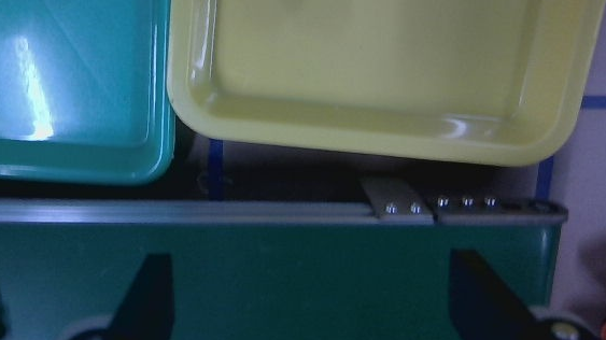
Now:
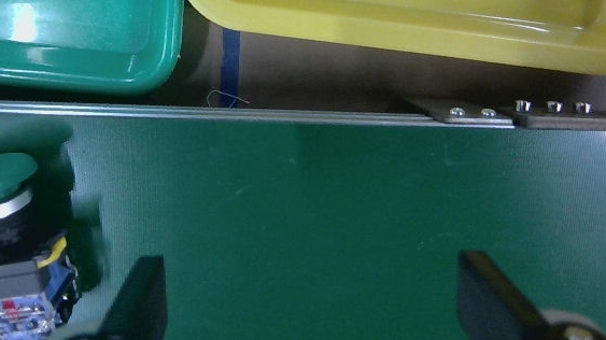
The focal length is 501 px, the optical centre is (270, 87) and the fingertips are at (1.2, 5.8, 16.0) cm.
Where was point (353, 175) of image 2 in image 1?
[310, 263]
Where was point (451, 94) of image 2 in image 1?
[395, 170]
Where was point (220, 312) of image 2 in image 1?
out of view
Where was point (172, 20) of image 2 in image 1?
[167, 127]
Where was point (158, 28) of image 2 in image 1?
[156, 130]
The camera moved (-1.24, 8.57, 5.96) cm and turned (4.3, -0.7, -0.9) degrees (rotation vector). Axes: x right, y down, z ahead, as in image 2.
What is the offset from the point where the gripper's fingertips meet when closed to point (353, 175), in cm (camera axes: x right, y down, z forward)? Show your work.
Match in image 1: (310, 263)
Lens distortion: small
Without the rotation = (310, 263) rotated by (-4.3, 0.7, 0.9) degrees = (314, 307)
Shift in y = 307 - 175 = 132 px
Pixels from centre = 307 - 87 = 220 px
Depth = (focal length * move down - pixels from centre * move ahead) / shift = (501 * 8.57 - 220 * 5.96) / 132 = (4293.57 - 1311.2) / 132 = 2982.37 / 132 = 22.6 cm
Right of the camera = (x - centre x) * depth / focal length = (353 - 270) * 22.6 / 501 = 3.7 cm
Down from the camera = (y - centre y) * depth / focal length = (175 - 87) * 22.6 / 501 = 4.0 cm
Offset = (right, down, depth) - fingertips = (3.7, 4.0, 22.6) - (1.2, 5.8, 16.0) = (2.5, -1.8, 6.6) cm
If I closed now, would that point be between the fingertips? no
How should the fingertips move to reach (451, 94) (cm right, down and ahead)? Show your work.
Match in image 1: (395, 170)
Lens distortion: small
Without the rotation = (395, 170) rotated by (-4.3, 0.7, 0.9) degrees = (402, 212)
Shift in y = 212 - 94 = 118 px
Pixels from centre = 212 - 87 = 125 px
Depth = (focal length * move down - pixels from centre * move ahead) / shift = (501 * 8.57 - 125 * 5.96) / 118 = (4293.57 - 745) / 118 = 3548.57 / 118 = 30.1 cm
Right of the camera = (x - centre x) * depth / focal length = (451 - 270) * 30.1 / 501 = 10.9 cm
Down from the camera = (y - centre y) * depth / focal length = (94 - 87) * 30.1 / 501 = 0.4 cm
Offset = (right, down, depth) - fingertips = (10.9, 0.4, 30.1) - (1.2, 5.8, 16.0) = (9.7, -5.4, 14.1) cm
If I closed now, would that point be between the fingertips? no
